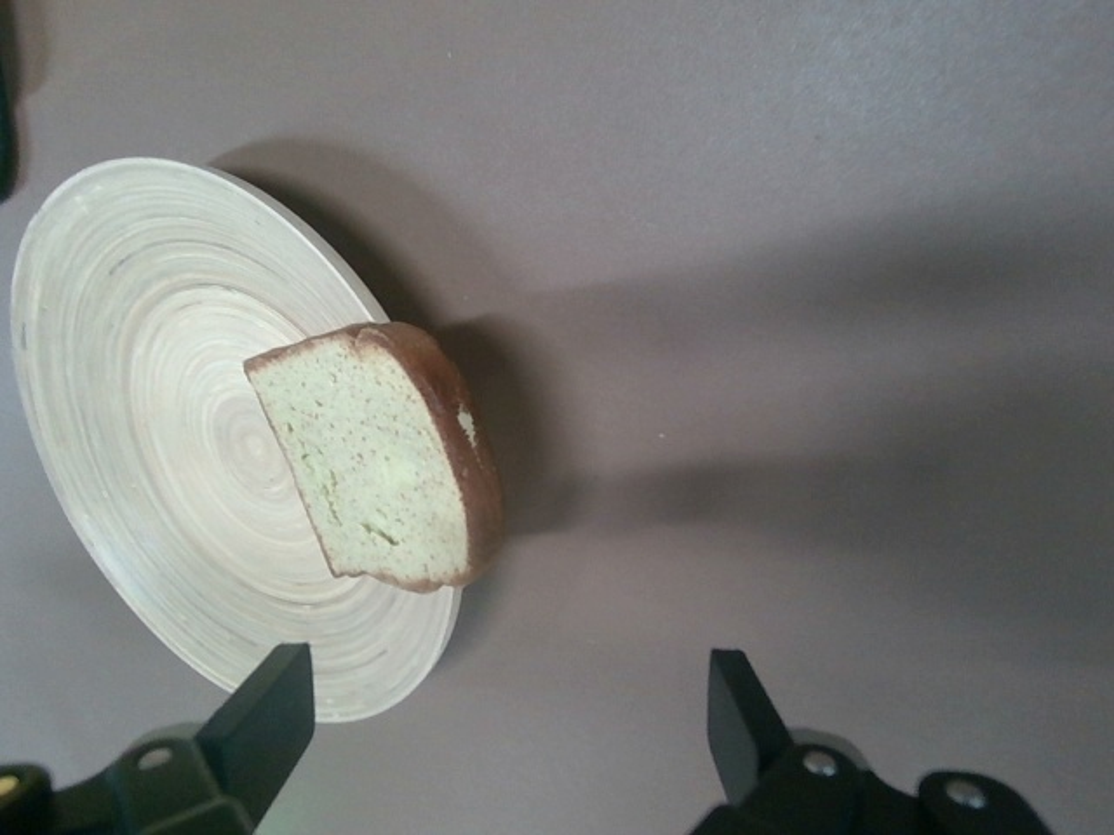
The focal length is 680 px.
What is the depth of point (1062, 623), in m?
0.23
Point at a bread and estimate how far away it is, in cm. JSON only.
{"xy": [369, 409], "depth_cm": 25.3}
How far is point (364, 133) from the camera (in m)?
0.29
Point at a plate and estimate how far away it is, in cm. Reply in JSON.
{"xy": [164, 270], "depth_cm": 33.4}
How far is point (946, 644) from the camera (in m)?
0.25
